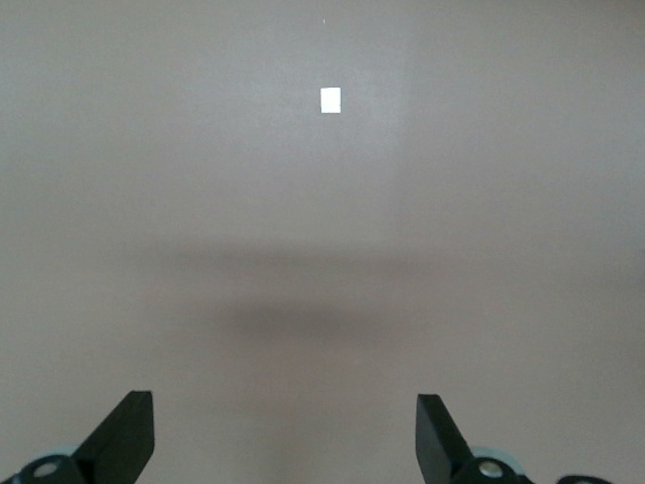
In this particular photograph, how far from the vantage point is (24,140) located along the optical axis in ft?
1.808

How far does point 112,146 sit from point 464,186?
45.2cm

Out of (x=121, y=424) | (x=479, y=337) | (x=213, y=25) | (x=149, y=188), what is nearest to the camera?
(x=121, y=424)

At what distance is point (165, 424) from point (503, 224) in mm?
540

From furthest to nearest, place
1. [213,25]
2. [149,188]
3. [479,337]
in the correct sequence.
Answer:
[479,337], [149,188], [213,25]

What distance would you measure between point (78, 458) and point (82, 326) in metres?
0.554

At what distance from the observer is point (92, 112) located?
1.794ft

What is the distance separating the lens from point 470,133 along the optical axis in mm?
563

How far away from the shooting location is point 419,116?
55.8 cm

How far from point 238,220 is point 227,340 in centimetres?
16.6

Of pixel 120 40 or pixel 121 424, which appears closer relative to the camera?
pixel 121 424

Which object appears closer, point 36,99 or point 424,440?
point 424,440

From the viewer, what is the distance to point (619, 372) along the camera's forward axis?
2.068ft

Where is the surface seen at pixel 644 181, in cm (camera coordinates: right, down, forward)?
(41.8, -7.9, 58.0)

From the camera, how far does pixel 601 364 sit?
62.7 cm

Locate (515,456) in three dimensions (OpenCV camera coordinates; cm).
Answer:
(27.8, 31.0, 64.9)

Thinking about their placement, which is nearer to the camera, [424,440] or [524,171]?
[424,440]

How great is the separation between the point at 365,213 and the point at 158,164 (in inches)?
10.72

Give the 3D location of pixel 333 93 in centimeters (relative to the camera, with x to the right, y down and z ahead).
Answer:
(1.3, -18.4, 55.0)

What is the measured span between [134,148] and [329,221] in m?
0.266

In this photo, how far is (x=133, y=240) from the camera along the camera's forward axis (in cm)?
57.9

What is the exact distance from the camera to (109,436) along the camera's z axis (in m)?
0.121

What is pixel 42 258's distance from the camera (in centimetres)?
58.0
